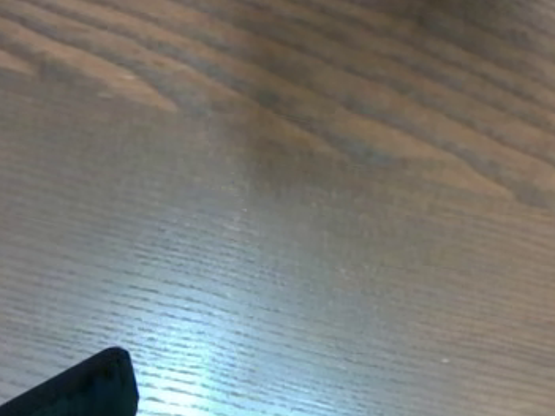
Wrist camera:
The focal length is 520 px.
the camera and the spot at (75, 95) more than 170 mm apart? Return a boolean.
true
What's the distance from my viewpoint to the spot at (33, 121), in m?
0.238 m
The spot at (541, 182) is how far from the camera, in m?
0.234 m
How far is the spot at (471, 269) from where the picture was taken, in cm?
23.8 cm
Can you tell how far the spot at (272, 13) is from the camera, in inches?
9.2 in
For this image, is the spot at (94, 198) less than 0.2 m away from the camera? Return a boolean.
false
